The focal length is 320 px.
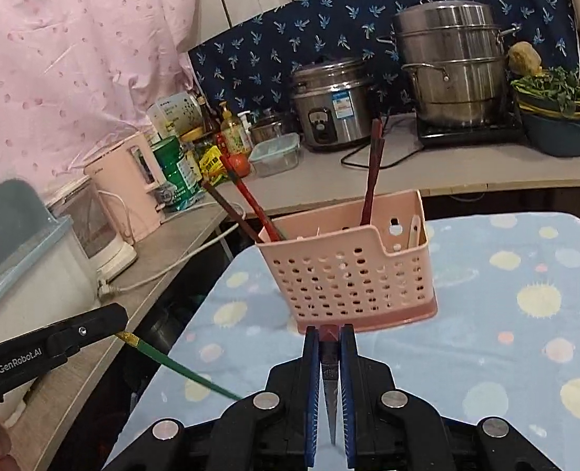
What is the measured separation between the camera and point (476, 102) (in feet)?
2.085

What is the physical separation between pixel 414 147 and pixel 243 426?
2.725ft

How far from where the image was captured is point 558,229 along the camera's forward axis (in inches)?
15.46

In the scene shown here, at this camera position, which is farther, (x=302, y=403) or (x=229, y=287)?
(x=229, y=287)

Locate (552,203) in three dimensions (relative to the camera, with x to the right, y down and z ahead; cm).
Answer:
(61.1, -8.8, 58.3)

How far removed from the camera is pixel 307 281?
0.369m

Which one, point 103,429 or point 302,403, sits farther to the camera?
point 103,429

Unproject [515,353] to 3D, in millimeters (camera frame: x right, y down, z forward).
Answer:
(235, 123, 267)

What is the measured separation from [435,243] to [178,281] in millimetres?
598

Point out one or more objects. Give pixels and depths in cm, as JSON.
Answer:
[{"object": "rice cooker", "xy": [332, 106], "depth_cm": 84.3}, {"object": "steel steamer pot", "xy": [455, 61], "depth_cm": 59.0}, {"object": "dark red chopstick", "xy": [330, 377], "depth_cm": 11.7}, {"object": "counter", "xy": [487, 166], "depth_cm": 58.3}, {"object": "pink kettle", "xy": [132, 187], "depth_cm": 74.2}]

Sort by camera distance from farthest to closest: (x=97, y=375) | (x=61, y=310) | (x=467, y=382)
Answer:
(x=61, y=310), (x=97, y=375), (x=467, y=382)

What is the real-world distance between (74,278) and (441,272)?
1.962 ft

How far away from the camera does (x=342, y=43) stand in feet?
3.217

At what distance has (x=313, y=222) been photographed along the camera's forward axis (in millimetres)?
397

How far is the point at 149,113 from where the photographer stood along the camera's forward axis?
1.085 metres

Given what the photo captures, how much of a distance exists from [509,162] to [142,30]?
1208mm

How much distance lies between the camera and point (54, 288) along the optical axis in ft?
1.436

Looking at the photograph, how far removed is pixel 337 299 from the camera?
37.3 centimetres
